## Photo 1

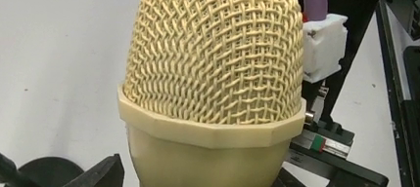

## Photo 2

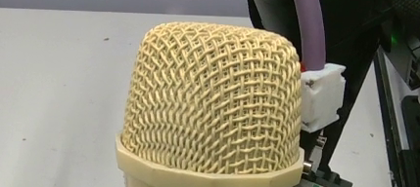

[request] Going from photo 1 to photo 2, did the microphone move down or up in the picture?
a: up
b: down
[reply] b
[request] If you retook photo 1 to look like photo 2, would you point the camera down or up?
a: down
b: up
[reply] b
